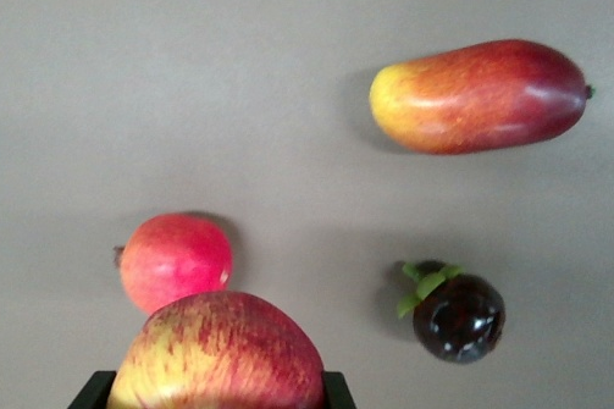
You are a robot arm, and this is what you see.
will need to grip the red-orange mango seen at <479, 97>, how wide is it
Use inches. 2.4
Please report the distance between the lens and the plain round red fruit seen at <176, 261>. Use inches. 12.4
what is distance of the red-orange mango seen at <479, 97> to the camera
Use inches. 10.5
